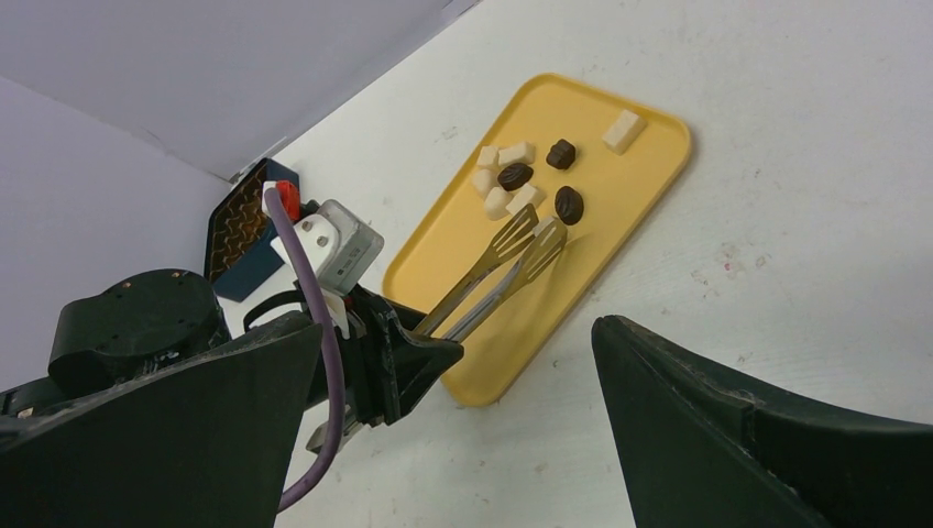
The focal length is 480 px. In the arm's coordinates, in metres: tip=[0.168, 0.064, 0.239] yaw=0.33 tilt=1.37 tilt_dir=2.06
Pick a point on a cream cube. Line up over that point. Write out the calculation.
Cream cube: pixel (629, 123)
Going straight down, the gripper lands at: (677, 411)
Error right in the picture ≈ 0.008 m (as if seen from straight overhead; perspective puts the point's pixel left of the landing spot)
Error up in the picture ≈ 0.237 m
Picture right, in the arm's axes = (cos(yaw), sin(yaw)) = (cos(0.33), sin(0.33)) = (0.946, 0.324)
Picture up, in the arm's axes = (-sin(yaw), cos(yaw)) = (-0.324, 0.946)
Move = error right · picture right + error up · picture up = 0.008 · (0.946, 0.324) + 0.237 · (-0.324, 0.946) = (-0.069, 0.227) m
Goal = tip + move = (0.168, 0.064) + (-0.069, 0.227) = (0.099, 0.291) m
Distance to move = √((-0.069)² + 0.227²) = 0.237 m
Lined up before the move (within 0.02 m)? 0.237 ≥ 0.02, so no
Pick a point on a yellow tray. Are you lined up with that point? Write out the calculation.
Yellow tray: pixel (558, 109)
Going straight down, the gripper lands at: (677, 411)
Error right in the picture ≈ -0.061 m
Error up in the picture ≈ 0.305 m
Picture right, in the arm's axes = (cos(yaw), sin(yaw)) = (cos(0.33), sin(0.33)) = (0.946, 0.324)
Picture up, in the arm's axes = (-sin(yaw), cos(yaw)) = (-0.324, 0.946)
Move = error right · picture right + error up · picture up = -0.061 · (0.946, 0.324) + 0.305 · (-0.324, 0.946) = (-0.157, 0.269) m
Goal = tip + move = (0.168, 0.064) + (-0.157, 0.269) = (0.011, 0.333) m
Distance to move = √((-0.157)² + 0.269²) = 0.311 m
Lined up (within 0.02 m)? 0.311 ≥ 0.02, so no
